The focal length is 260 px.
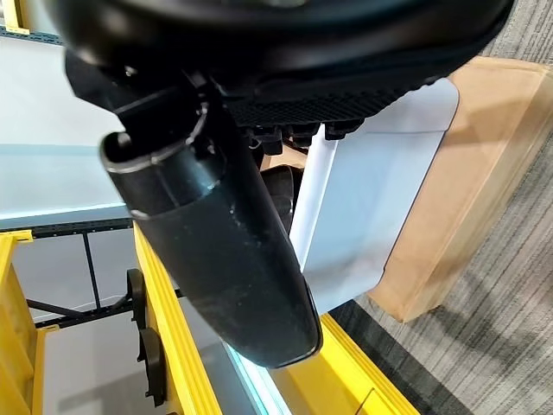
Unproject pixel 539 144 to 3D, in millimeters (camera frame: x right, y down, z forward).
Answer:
(489, -131, 476)

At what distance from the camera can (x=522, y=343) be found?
54.2cm

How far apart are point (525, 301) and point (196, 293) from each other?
2.383ft

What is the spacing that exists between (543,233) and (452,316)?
0.914 ft

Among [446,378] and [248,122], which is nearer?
[248,122]

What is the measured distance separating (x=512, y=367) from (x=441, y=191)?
1.432ft

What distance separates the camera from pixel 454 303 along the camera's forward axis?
648mm

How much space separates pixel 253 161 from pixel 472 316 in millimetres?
769

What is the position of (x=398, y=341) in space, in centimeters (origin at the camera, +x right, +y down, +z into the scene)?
(37.5, 38.4, 79.2)

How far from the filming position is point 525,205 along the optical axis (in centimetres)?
52.1

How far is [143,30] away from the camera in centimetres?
4.3

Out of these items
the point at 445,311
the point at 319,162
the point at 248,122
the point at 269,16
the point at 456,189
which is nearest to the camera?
the point at 269,16

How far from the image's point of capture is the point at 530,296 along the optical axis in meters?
0.525

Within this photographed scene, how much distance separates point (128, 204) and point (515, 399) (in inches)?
33.39

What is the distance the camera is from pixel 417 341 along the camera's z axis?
2.430ft

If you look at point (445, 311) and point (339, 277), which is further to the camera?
point (445, 311)

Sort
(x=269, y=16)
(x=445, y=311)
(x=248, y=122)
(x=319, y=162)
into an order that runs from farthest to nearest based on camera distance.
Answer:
(x=445, y=311) > (x=319, y=162) > (x=248, y=122) > (x=269, y=16)

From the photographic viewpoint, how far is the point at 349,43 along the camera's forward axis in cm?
4.6

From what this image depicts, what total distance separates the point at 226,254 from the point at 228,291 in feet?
0.038

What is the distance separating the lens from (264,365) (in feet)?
0.272

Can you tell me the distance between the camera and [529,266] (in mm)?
524

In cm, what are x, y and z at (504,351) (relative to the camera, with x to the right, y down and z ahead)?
(50.6, 30.1, 57.0)

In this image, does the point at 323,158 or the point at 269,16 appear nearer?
the point at 269,16
